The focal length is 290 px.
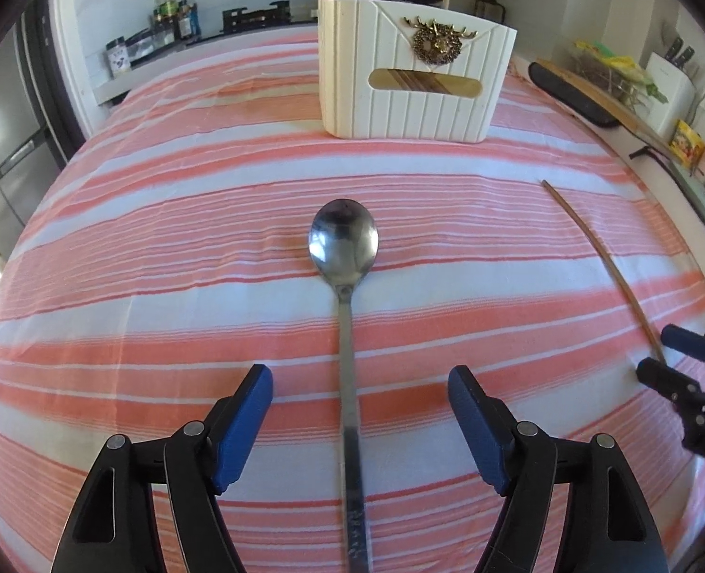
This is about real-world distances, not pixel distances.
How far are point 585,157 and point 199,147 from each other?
437 millimetres

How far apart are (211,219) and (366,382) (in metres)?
0.139

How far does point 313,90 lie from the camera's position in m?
0.297

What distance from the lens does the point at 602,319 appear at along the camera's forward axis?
139mm

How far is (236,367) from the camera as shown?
122 millimetres

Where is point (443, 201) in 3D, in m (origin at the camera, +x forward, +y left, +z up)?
(0.186, -0.061, 0.058)

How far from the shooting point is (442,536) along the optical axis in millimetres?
82

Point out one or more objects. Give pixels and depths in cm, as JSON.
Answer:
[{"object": "chopstick", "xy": [605, 258], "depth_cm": 16.8}, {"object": "white ribbed utensil box", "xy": [408, 98], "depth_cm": 19.7}, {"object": "steel spoon", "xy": [345, 282], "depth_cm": 14.3}]

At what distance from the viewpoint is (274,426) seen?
0.109 meters

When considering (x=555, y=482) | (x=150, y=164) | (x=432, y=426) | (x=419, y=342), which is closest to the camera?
(x=555, y=482)

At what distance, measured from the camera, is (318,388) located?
11.9cm

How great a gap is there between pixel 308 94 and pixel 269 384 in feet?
1.049

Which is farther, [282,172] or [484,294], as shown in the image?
[282,172]

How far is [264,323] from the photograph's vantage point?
13.4cm

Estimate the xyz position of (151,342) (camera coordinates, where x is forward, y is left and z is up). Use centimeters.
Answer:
(12.5, 10.5, -2.9)

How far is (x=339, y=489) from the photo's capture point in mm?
95

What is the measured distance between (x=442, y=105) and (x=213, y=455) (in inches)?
10.50

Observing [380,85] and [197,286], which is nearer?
[197,286]
